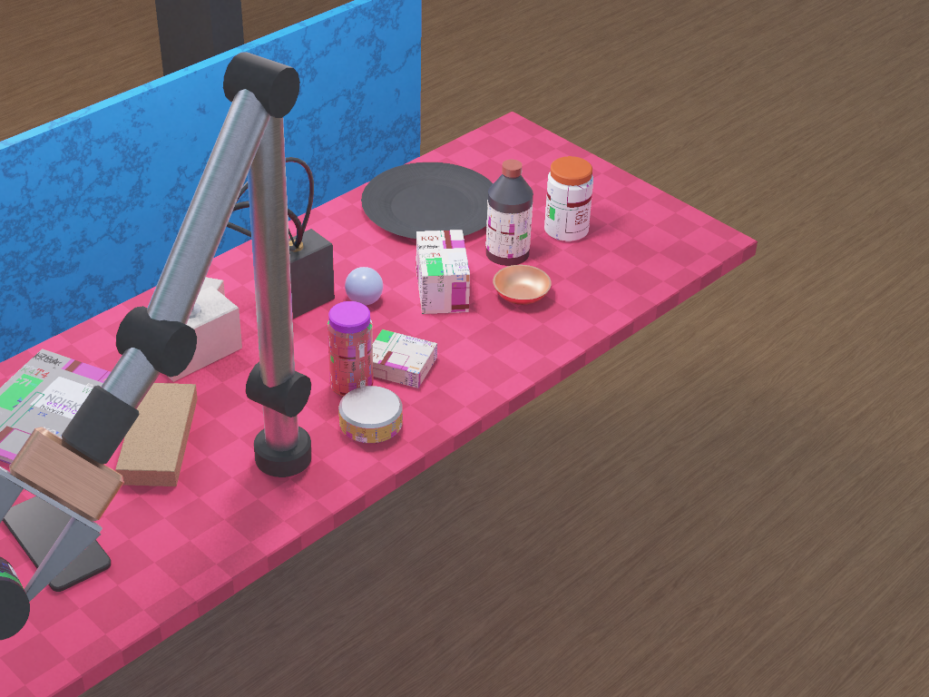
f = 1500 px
Looking at this photo, is the plate at column 427, row 199 farther from the camera than the jar at column 349, row 347? Yes or no?
yes
What depth would a depth sensor at the camera report for the spot at column 440, row 695? Roughly is fine.
~9 feet
please estimate depth for the can at column 370, row 415
Roughly is fine.
~7 feet
